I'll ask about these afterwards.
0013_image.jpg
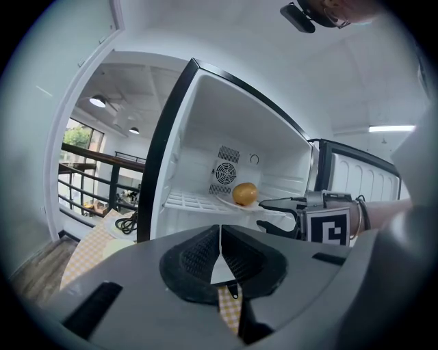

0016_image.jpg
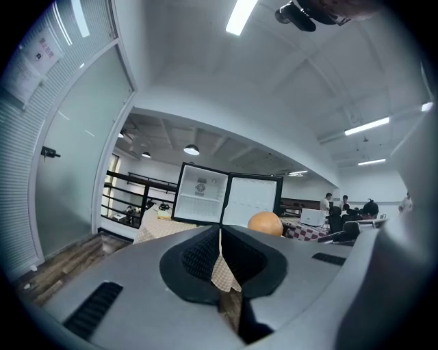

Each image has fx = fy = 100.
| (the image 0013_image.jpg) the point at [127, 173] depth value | 133.6 inches |
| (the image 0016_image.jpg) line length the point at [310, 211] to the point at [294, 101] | 109.4 inches |
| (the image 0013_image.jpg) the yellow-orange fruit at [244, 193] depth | 10.4 inches |
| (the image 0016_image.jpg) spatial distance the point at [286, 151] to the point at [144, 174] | 234.6 inches |
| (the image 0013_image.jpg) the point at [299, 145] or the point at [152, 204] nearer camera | the point at [152, 204] |
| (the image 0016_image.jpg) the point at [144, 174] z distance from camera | 178.4 inches |
